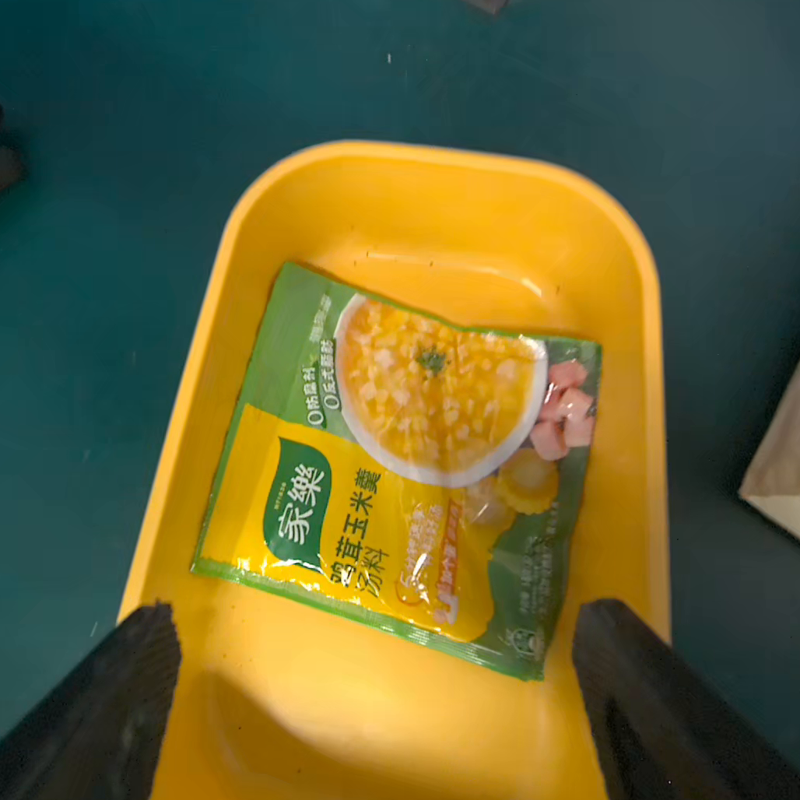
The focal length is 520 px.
<question>how far till the fingertips are even with the packet</question>
<answer>11.4 centimeters</answer>
<question>What is the remaining forward travel for the fingers to reach the yellow tray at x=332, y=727?</question>
<answer>6.2 centimeters</answer>
<question>Shift needed to aim at the yellow tray, excluding any forward motion?</question>
<answer>Left 1.4 centimeters, down 13.2 centimeters</answer>
<question>The packet is on the left or the right of the end effector?</question>
<answer>Right</answer>
